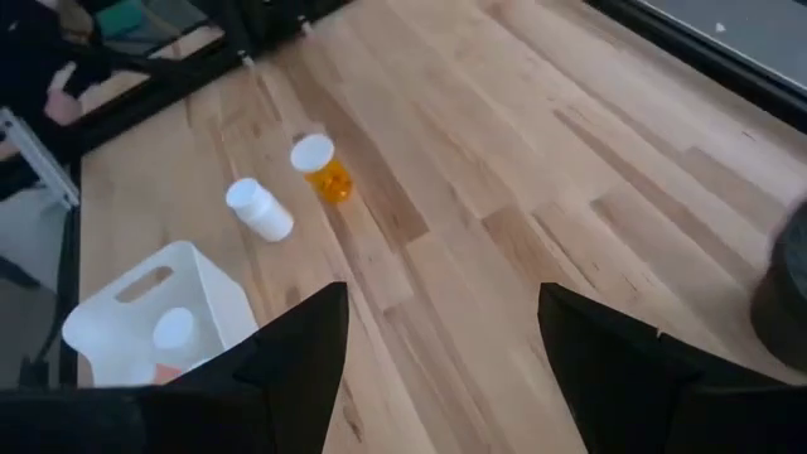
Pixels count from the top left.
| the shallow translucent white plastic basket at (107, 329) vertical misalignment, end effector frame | down 170mm |
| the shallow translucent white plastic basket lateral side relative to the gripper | left |
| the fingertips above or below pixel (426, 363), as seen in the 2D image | above |
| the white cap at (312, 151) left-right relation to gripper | left |
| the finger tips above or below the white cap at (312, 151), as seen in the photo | below |
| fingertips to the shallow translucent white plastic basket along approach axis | 231mm |
